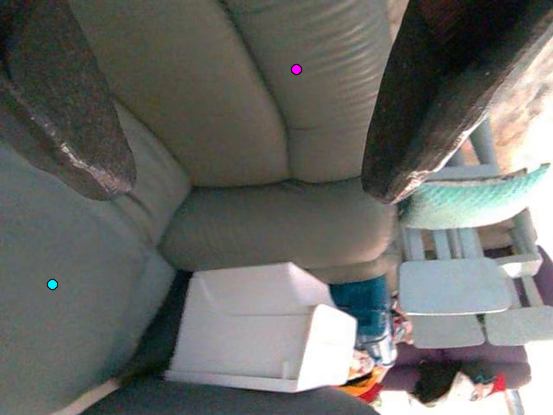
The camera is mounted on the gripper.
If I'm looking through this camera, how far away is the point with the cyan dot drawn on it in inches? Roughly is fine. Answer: about 22 inches
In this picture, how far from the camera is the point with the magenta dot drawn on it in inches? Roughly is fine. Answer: about 21 inches
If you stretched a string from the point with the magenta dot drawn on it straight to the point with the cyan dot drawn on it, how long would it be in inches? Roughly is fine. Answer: about 20 inches
